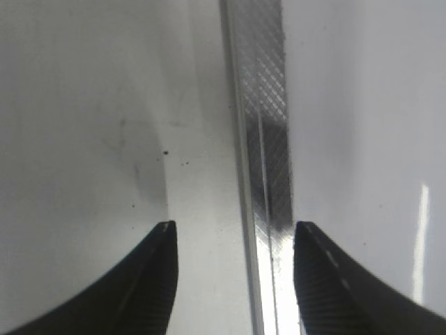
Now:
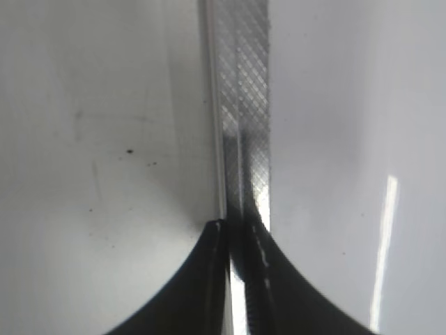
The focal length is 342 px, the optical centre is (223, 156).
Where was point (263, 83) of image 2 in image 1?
[280, 87]
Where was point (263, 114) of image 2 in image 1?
[281, 114]
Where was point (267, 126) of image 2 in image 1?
[285, 125]
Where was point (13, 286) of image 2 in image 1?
[67, 272]
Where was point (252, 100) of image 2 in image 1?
[271, 102]
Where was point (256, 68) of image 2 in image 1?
[274, 74]
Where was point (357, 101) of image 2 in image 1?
[366, 101]
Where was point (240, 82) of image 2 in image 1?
[260, 87]
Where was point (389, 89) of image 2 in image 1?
[395, 90]
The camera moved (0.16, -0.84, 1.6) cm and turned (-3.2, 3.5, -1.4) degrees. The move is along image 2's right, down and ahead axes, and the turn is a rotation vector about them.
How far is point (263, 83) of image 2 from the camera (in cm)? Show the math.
Same point in image 1: (280, 87)
Lens distortion: small
Corrected for the turn = (280, 87) rotated by (3.2, -3.5, 1.4) degrees = (261, 69)
Shift in y = 69 − 83 = -14 px
Pixels from centre = 69 − 156 = -87 px
Depth = (focal length × move down − pixels from centre × move ahead) / shift = (342 × (-0.84) − (-87) × 1.6) / (-14) = (-287.28 − (-139.2)) / (-14) = -148.08 / (-14) = 10.6 cm
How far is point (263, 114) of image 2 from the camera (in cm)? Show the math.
Same point in image 1: (281, 114)
Lens distortion: small
Corrected for the turn = (281, 114) rotated by (3.2, -3.5, 1.4) degrees = (261, 96)
Shift in y = 96 − 114 = -18 px
Pixels from centre = 96 − 156 = -60 px
Depth = (focal length × move down − pixels from centre × move ahead) / shift = (342 × (-0.84) − (-60) × 1.6) / (-18) = (-287.28 − (-96)) / (-18) = -191.28 / (-18) = 10.6 cm
